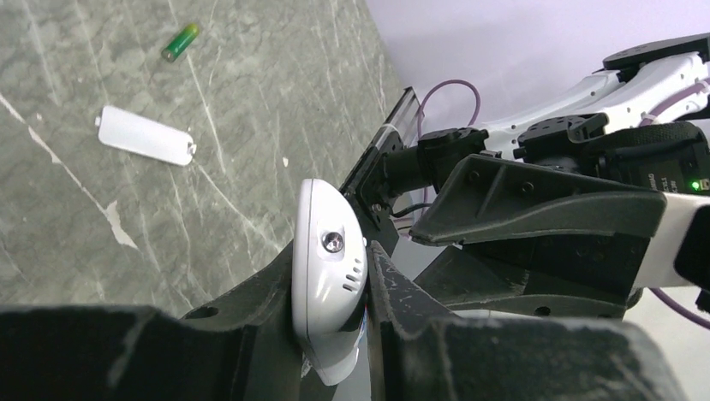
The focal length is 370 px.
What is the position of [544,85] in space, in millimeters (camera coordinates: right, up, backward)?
(347, 211, -674)

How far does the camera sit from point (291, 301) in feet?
0.311

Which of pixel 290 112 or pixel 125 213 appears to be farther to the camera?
pixel 290 112

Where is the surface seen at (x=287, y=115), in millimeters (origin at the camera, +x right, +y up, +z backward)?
(-72, 91, -397)

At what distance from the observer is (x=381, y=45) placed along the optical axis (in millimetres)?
686

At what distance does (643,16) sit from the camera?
569mm

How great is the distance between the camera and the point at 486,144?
0.464 metres

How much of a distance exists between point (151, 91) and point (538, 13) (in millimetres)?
618

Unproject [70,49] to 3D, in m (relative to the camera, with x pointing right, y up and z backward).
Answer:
(-0.176, 0.094, -0.227)

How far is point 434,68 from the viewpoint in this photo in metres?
0.721

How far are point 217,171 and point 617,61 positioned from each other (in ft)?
1.628

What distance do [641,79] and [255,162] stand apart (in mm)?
425

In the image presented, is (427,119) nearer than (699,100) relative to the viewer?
No

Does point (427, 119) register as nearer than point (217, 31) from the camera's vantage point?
No

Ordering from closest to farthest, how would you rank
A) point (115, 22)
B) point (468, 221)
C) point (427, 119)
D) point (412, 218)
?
point (468, 221)
point (115, 22)
point (412, 218)
point (427, 119)

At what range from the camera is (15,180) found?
7.50 inches

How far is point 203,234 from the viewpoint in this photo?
279 mm

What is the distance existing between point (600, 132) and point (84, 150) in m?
0.406

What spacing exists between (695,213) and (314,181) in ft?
0.674

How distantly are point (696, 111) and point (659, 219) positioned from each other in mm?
337

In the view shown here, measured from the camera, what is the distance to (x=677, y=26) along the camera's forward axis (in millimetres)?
563

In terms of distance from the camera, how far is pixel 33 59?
0.209 m

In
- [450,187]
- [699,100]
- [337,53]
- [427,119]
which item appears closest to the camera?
[450,187]
